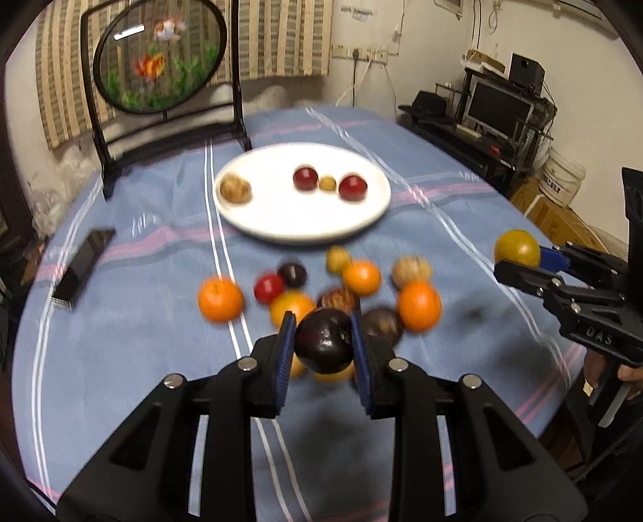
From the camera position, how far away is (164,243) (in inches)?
10.83

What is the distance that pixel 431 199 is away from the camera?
36.7 centimetres

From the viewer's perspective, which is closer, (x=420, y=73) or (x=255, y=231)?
(x=255, y=231)

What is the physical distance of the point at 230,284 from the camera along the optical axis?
0.217 m

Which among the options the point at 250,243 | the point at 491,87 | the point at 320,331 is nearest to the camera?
the point at 320,331

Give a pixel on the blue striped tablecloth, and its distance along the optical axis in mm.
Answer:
(462, 225), 331 mm

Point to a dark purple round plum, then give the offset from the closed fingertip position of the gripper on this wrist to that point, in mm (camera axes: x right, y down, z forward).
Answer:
(324, 340), offset (2, 3, -28)

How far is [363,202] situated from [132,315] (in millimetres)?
337

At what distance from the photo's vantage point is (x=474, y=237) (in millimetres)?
315

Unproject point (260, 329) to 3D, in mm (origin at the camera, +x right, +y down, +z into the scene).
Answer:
(-56, 69, 217)

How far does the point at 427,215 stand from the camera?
0.342 meters

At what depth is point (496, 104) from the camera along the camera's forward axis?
97.0 centimetres

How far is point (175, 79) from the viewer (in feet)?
1.162

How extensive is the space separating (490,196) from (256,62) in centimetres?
101.5

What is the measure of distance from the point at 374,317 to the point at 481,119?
5.208 feet

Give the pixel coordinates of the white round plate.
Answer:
(281, 225)

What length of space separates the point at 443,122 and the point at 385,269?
1180 millimetres

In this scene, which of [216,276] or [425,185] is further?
[425,185]

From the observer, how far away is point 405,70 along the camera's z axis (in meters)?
1.093

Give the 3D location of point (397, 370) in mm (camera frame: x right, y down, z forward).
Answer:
(24, 37, 70)
